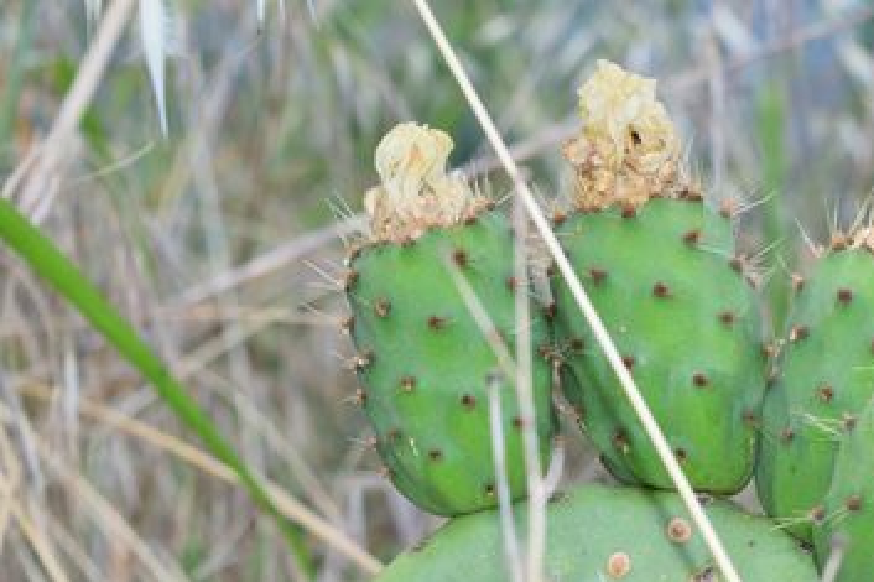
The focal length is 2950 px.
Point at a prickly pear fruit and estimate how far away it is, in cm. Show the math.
Pixel: (654, 295)
Endpoints: (605, 63), (699, 489)
Apparent size = √((699 − 605)² + (489 − 63)²) = 436 px
True size ≈ 8.3 cm
Depth = focal length × true size ÷ apparent size = 2950 × 8.3 ÷ 436 = 56.2 cm
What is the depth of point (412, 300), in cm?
55.5
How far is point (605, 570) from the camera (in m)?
0.562
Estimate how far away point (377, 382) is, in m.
0.564
